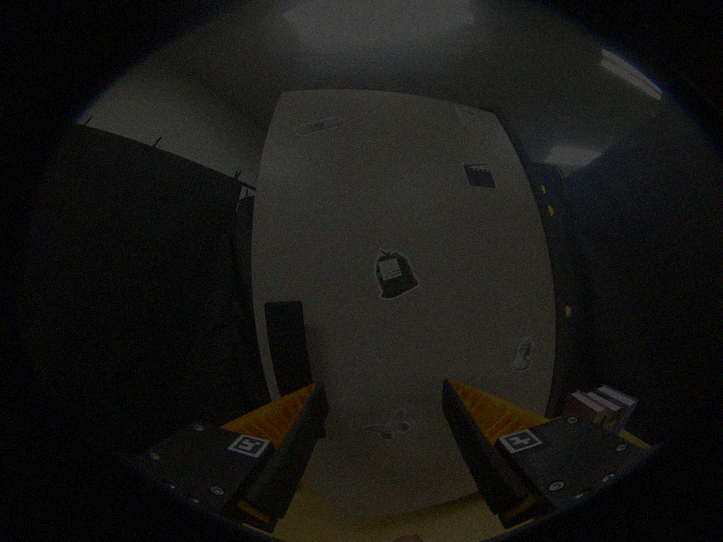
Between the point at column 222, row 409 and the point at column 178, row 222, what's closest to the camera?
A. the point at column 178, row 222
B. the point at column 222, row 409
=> B. the point at column 222, row 409
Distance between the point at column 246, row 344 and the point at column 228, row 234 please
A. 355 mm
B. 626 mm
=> B. 626 mm
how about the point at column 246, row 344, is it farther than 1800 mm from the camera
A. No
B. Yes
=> A. No
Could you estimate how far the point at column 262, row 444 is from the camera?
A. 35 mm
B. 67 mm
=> B. 67 mm
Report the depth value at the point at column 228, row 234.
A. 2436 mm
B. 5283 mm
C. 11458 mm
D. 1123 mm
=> D. 1123 mm
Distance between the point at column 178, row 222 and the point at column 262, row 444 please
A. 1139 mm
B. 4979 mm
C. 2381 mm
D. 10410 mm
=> A. 1139 mm
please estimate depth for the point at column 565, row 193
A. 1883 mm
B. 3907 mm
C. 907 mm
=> C. 907 mm
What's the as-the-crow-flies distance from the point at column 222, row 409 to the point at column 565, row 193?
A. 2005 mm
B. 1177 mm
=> A. 2005 mm
